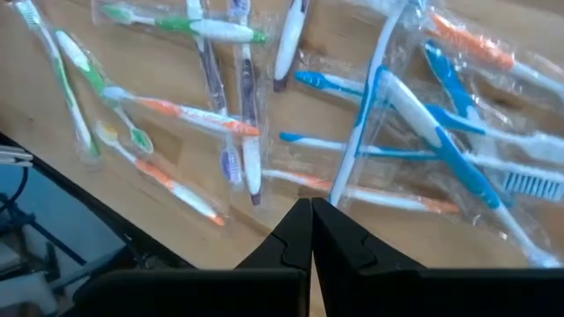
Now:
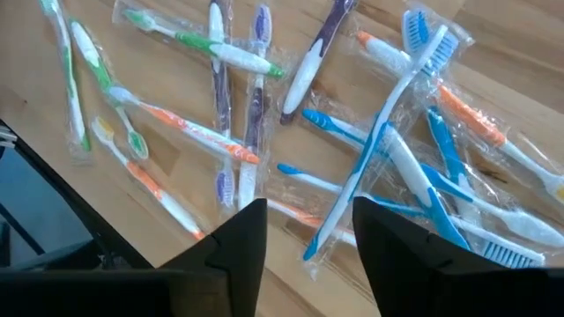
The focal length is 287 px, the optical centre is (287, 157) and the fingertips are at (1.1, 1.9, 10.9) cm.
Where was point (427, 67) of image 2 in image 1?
out of view
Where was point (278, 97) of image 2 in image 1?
[267, 64]
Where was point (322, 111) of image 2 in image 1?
[314, 70]
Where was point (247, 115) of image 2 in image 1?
[239, 89]
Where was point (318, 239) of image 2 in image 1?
[331, 199]
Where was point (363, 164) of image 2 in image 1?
[363, 116]
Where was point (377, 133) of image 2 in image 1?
[373, 80]
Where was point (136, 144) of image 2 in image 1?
[139, 140]
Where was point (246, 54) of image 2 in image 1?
[227, 25]
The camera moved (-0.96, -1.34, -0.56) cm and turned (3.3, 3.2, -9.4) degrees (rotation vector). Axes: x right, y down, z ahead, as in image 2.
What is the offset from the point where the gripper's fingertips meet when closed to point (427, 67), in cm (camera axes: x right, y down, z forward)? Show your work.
In image 1: out of view, so can't triangulate
Depth by eye ~ 17.3 cm
Right of the camera = (x - centre x) * depth / focal length = (427 - 287) * 17.3 / 287 = 8.4 cm
Down from the camera = (y - centre y) * depth / focal length = (67 - 157) * 17.3 / 287 = -5.4 cm
Offset = (right, down, depth) - fingertips = (8.4, -5.4, 17.3) - (1.1, 1.9, 10.9) = (7.3, -7.3, 6.4) cm
If I closed now, would that point be between the fingertips? no
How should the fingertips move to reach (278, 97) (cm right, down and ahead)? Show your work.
In image 1: (267, 64)
Lens distortion: small
Without the rotation = (267, 64) rotated by (-3.3, -3.2, 9.4) degrees = (265, 78)
Shift in y = 78 - 97 = -19 px
Pixels from centre = 78 - 157 = -79 px
Depth = (focal length * move down - pixels from centre * move ahead) / shift = (287 * (-1.34) - (-79) * (-0.56)) / (-19) = (-384.58 - 44.24) / (-19) = -428.82 / (-19) = 22.6 cm
Right of the camera = (x - centre x) * depth / focal length = (278 - 287) * 22.6 / 287 = -0.7 cm
Down from the camera = (y - centre y) * depth / focal length = (97 - 157) * 22.6 / 287 = -4.7 cm
Offset = (right, down, depth) - fingertips = (-0.7, -4.7, 22.6) - (1.1, 1.9, 10.9) = (-1.8, -6.6, 11.7) cm
If I closed now, would that point be between the fingertips? no
